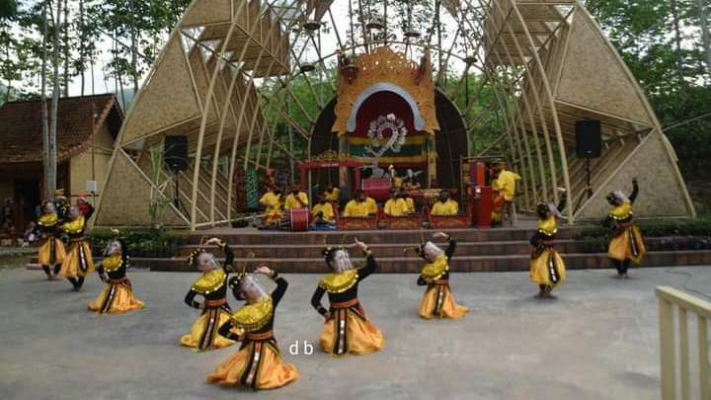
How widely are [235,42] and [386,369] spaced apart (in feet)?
39.4

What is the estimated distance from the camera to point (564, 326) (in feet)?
18.0

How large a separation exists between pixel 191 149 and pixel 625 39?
1572cm

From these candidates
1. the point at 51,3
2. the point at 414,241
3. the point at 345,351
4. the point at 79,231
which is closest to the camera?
the point at 345,351

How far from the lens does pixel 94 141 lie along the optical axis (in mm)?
18531

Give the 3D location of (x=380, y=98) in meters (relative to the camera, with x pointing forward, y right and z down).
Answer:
(18.62, 0.90, -3.63)

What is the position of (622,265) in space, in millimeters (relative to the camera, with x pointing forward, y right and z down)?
(8289, 4243, 1035)

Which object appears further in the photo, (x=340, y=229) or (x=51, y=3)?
(x=51, y=3)

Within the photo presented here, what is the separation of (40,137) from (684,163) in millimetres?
21864

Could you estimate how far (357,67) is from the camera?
57.6 ft

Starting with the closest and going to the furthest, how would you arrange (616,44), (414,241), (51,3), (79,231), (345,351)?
(345,351) < (79,231) < (414,241) < (51,3) < (616,44)

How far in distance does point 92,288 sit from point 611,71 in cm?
1140

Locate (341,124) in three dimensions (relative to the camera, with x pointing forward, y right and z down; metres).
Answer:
(17.56, -0.48, -2.53)

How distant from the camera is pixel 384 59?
1756 centimetres

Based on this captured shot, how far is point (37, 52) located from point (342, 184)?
41.6ft

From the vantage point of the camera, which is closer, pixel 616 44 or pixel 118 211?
pixel 118 211

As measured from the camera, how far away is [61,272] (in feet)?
26.1

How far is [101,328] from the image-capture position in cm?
591

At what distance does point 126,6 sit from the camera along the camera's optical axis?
2042 centimetres

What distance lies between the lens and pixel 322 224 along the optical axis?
12305mm

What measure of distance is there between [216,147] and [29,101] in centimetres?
1195

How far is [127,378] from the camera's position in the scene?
4.25 metres

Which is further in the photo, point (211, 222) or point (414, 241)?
point (211, 222)
